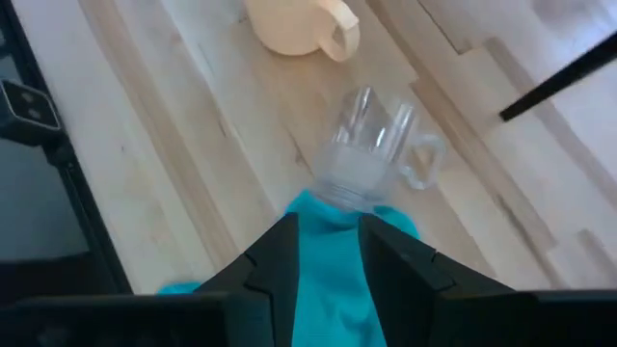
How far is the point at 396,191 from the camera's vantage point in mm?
274

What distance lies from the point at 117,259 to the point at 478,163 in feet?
1.082

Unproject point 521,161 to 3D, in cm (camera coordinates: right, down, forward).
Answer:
(18.8, -1.0, 27.3)

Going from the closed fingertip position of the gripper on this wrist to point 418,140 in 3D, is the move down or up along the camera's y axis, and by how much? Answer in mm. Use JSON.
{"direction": "up", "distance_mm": 47}

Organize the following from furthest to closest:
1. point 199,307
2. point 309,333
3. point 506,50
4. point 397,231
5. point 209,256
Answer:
point 506,50, point 209,256, point 309,333, point 397,231, point 199,307

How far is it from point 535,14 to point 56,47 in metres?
0.477

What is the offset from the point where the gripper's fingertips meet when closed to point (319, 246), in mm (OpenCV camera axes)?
(-1, 40, 142)

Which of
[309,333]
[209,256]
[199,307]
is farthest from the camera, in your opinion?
[209,256]

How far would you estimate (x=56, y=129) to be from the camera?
11.12 inches

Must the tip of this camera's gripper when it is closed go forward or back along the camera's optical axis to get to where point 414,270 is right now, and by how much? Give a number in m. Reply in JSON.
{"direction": "back", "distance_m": 0.040}

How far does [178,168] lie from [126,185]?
51 mm

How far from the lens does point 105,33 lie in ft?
1.045

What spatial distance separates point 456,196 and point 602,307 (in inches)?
9.95

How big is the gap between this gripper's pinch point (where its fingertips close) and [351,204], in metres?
0.121

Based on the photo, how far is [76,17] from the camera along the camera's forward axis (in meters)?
0.324

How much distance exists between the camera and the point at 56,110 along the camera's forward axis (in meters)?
0.300

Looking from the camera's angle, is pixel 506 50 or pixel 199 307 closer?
pixel 199 307

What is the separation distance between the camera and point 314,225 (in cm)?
25.6

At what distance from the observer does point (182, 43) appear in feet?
1.023

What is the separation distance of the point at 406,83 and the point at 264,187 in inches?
6.39

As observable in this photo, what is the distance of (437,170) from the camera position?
276 millimetres

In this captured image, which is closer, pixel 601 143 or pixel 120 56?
pixel 601 143

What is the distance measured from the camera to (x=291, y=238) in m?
0.085

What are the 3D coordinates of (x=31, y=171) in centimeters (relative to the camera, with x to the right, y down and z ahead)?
(-26.1, -0.1, 29.4)

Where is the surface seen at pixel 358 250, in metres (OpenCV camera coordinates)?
(0.039, 0.060, 0.241)

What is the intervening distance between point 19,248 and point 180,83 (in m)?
0.208

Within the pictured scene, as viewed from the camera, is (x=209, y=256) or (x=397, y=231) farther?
(x=209, y=256)
